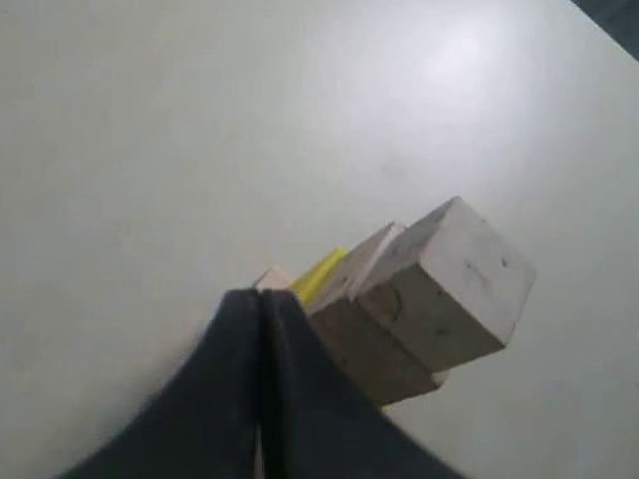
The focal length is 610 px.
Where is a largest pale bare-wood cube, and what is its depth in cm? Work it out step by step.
Pixel: (450, 286)
Endpoints: (395, 238), (508, 341)
Apparent span = √((508 - 395)² + (341 - 238)²) = 153 px
Physical span ≈ 5.6 cm
Distance = focal length × physical span / apparent span = 610 × 5.6 / 153 = 22.3 cm
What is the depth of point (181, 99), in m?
0.48
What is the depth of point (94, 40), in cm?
47.2
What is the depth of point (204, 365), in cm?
8.7
